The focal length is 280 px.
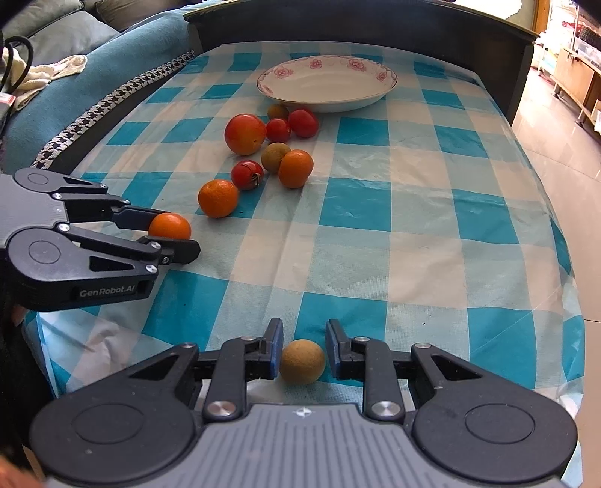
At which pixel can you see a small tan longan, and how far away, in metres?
[302,361], 0.144 metres

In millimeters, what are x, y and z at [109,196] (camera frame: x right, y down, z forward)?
(-145, -48, 169)

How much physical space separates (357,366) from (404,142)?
0.812 ft

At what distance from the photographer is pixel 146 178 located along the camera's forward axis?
0.27 metres

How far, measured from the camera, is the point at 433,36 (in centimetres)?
31.5

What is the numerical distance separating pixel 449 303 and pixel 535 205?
0.15 metres

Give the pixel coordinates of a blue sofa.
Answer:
(76,80)

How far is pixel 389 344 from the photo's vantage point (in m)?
0.16

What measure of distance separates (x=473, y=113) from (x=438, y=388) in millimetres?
374

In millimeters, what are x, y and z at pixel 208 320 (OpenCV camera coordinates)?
(-64, 40, 180)

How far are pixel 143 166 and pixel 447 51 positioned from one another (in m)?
0.50

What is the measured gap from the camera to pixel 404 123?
282 millimetres

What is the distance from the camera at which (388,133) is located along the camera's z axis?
27.3cm

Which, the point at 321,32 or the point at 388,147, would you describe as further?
the point at 321,32

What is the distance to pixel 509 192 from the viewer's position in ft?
0.68

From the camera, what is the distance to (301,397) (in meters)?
0.15

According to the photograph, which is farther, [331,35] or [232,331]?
[331,35]

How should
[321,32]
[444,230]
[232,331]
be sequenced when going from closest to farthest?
[232,331] < [444,230] < [321,32]

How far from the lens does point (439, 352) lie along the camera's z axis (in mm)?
83
